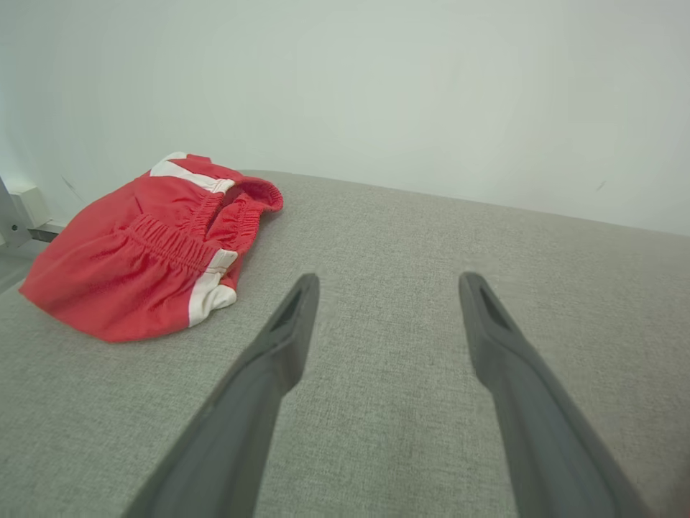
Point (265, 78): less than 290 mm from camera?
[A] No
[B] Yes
[A] No
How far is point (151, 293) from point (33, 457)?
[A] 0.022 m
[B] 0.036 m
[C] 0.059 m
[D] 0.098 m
[D] 0.098 m
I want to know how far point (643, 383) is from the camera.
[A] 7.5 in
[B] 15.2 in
[A] 7.5 in
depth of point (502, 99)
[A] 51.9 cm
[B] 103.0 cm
[A] 51.9 cm
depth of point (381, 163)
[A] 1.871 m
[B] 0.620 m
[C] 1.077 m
[B] 0.620 m
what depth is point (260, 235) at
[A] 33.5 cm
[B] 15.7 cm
[A] 33.5 cm
